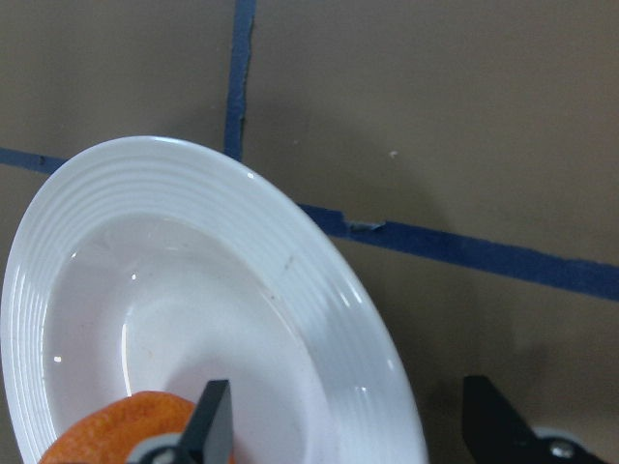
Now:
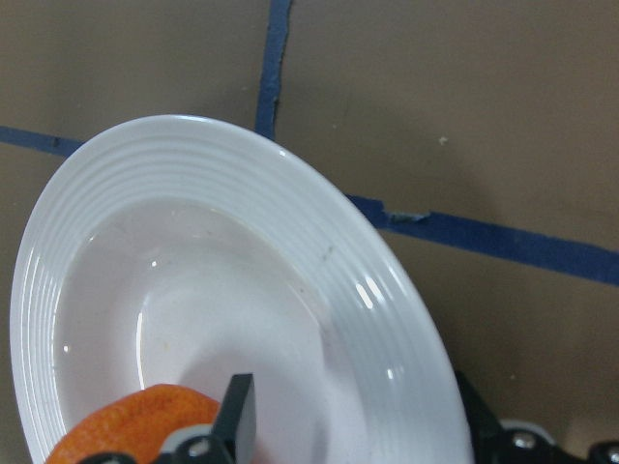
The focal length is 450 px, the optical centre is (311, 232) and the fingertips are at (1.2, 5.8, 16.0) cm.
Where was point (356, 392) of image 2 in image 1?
[323, 393]
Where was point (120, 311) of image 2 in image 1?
[105, 322]
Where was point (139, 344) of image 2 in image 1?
[125, 353]
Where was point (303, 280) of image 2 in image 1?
[270, 288]
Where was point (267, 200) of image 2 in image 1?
[232, 215]
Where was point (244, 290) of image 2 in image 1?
[221, 298]
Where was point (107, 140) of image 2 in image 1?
[87, 159]
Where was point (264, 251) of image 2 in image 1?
[235, 262]
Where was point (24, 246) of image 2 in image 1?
[11, 261]
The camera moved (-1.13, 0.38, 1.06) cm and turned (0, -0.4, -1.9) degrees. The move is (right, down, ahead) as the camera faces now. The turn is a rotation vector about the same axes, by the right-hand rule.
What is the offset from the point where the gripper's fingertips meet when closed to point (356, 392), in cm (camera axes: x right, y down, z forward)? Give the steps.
Match in image 1: (323, 393)
Lens distortion: small
Without the rotation = (323, 393) rotated by (0, 0.4, 1.9) degrees = (321, 393)
Shift in x = 321 - 356 = -35 px
Pixels from centre = 321 - 311 = 10 px
Depth = (focal length * move right - pixels from centre * move ahead) / shift = (450 * (-1.13) - 10 * 1.06) / (-35) = (-508.5 - 10.6) / (-35) = -519.1 / (-35) = 14.8 cm
Right of the camera = (x - centre x) * depth / focal length = (356 - 311) * 14.8 / 450 = 1.5 cm
Down from the camera = (y - centre y) * depth / focal length = (392 - 232) * 14.8 / 450 = 5.3 cm
Offset = (right, down, depth) - fingertips = (1.5, 5.3, 14.8) - (1.2, 5.8, 16.0) = (0.3, -0.5, -1.2) cm
Would closing now pinch that exact spot? yes
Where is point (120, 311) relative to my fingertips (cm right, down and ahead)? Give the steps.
Match in image 1: (105, 322)
Lens distortion: small
Without the rotation = (105, 322) rotated by (0, 0.4, 1.9) degrees = (106, 315)
Shift in x = 106 - 120 = -14 px
Pixels from centre = 106 - 311 = -205 px
Depth = (focal length * move right - pixels from centre * move ahead) / shift = (450 * (-1.13) - (-205) * 1.06) / (-14) = (-508.5 - (-217.3)) / (-14) = -291.2 / (-14) = 20.8 cm
Right of the camera = (x - centre x) * depth / focal length = (120 - 311) * 20.8 / 450 = -8.8 cm
Down from the camera = (y - centre y) * depth / focal length = (311 - 232) * 20.8 / 450 = 3.7 cm
Offset = (right, down, depth) - fingertips = (-8.8, 3.7, 20.8) - (1.2, 5.8, 16.0) = (-10.0, -2.1, 4.8) cm
Would closing now pinch that exact spot? no
